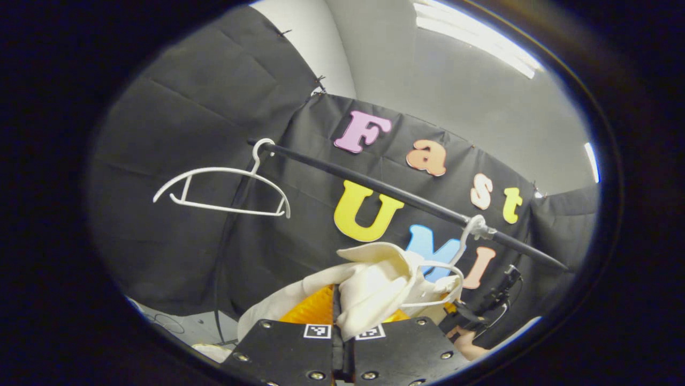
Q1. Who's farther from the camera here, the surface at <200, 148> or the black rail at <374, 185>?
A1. The surface at <200, 148>.

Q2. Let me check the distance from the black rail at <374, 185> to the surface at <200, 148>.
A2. ~83.9 centimeters.

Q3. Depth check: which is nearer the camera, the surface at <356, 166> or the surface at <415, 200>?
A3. The surface at <415, 200>.

